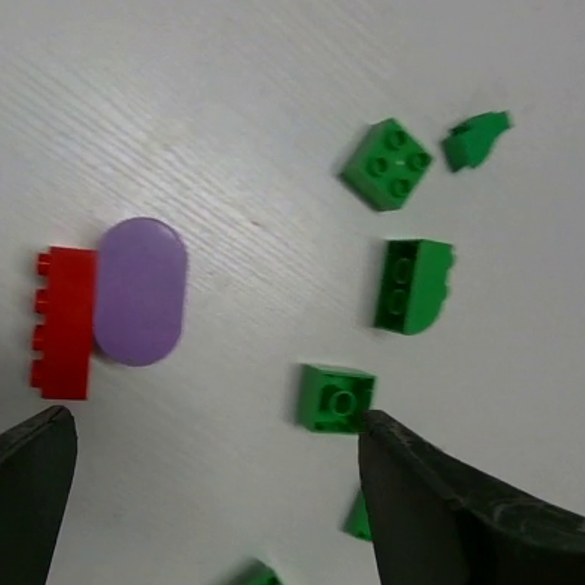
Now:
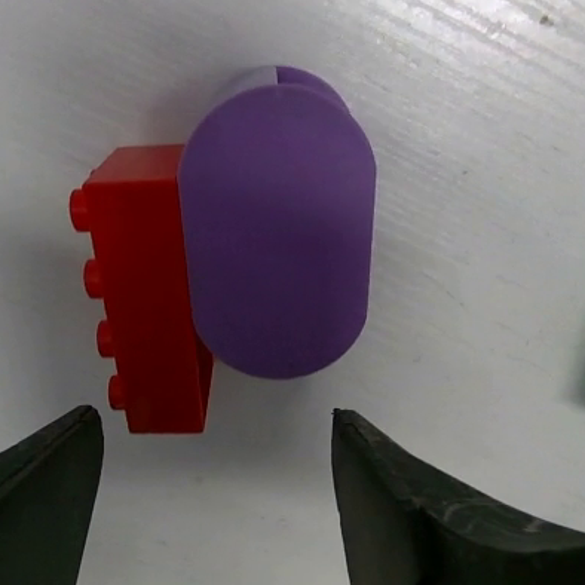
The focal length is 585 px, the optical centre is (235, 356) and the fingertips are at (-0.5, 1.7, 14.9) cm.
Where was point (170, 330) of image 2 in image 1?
[78, 335]
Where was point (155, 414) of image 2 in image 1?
[59, 387]
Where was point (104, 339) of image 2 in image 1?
[38, 339]
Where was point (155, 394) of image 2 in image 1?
[62, 375]
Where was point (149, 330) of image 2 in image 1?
[67, 334]
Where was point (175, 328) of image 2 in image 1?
[82, 334]
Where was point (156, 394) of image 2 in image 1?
[63, 375]
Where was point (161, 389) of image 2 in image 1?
[66, 372]
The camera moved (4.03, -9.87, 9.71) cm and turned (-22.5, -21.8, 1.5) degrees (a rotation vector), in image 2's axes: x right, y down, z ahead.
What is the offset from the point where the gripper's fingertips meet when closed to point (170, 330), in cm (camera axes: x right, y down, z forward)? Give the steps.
Match in image 1: (78, 335)
Lens distortion: small
Without the rotation = (78, 335) rotated by (22.5, 21.8, -1.5) degrees = (300, 92)
Shift in y = 92 − 330 = -238 px
Pixels from centre = 92 − 356 = -264 px
Depth = (focal length × move down − pixels from centre × move ahead) ÷ shift = (585 × (-9.87) − (-264) × 9.71) ÷ (-238) = (-5773.95 − (-2563.44)) ÷ (-238) = -3210.51 ÷ (-238) = 13.5 cm
Right of the camera = (x − centre x) × depth ÷ focal length = (170 − 235) × 13.5 ÷ 585 = -1.5 cm
Down from the camera = (y − centre y) × depth ÷ focal length = (330 − 356) × 13.5 ÷ 585 = -0.6 cm
Offset = (right, down, depth) − fingertips = (-1.5, -0.6, 13.5) − (-0.5, 1.7, 14.9) = (-1.0, -2.3, -1.4) cm
Between the fingers? no
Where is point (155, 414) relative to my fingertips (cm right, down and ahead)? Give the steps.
Match in image 1: (59, 387)
Lens distortion: small
Without the rotation = (59, 387) rotated by (22.5, 21.8, -1.5) degrees = (284, 152)
Shift in y = 152 − 414 = -262 px
Pixels from centre = 152 − 356 = -204 px
Depth = (focal length × move down − pixels from centre × move ahead) ÷ shift = (585 × (-9.87) − (-204) × 9.71) ÷ (-262) = (-5773.95 − (-1980.84)) ÷ (-262) = -3793.11 ÷ (-262) = 14.5 cm
Right of the camera = (x − centre x) × depth ÷ focal length = (155 − 235) × 14.5 ÷ 585 = -2.0 cm
Down from the camera = (y − centre y) × depth ÷ focal length = (414 − 356) × 14.5 ÷ 585 = 1.4 cm
Offset = (right, down, depth) − fingertips = (-2.0, 1.4, 14.5) − (-0.5, 1.7, 14.9) = (-1.5, -0.3, -0.4) cm
Between the fingers? yes
